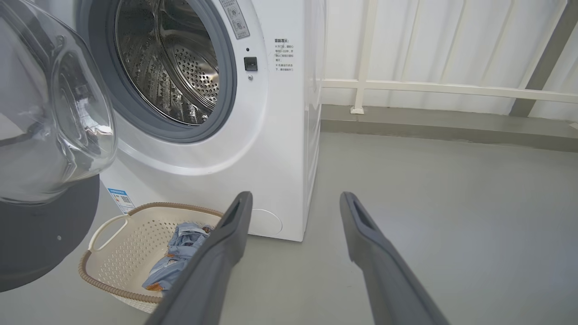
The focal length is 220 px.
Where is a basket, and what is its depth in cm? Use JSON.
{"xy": [115, 265], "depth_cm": 48.0}
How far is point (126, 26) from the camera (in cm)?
41.7
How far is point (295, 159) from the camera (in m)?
0.416
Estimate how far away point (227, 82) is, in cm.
38.2
